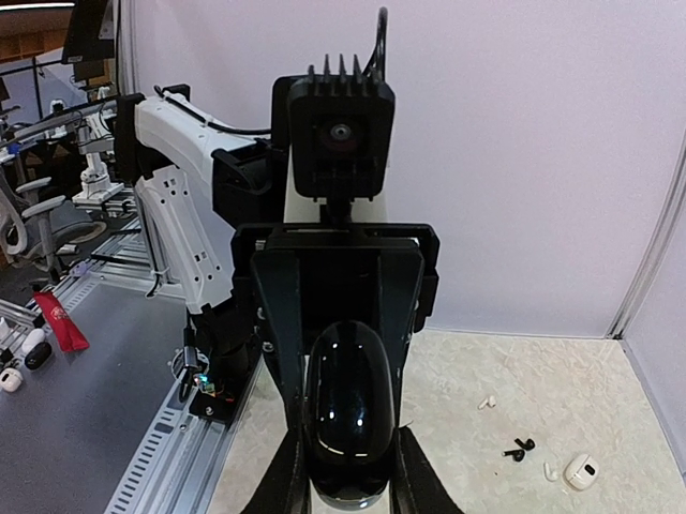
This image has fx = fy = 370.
Along the viewing direction, how far away is the small white case at pixel (579, 470)? (in centimetres) Leave out the unit.
36.6

Along the viewing direction, how far away is the point at (72, 206)? (in centimetres) Leave out the unit.
165.5

Along the viewing direction, how far away is the point at (541, 481)? (in centimetres) Leave out the unit.
38.3

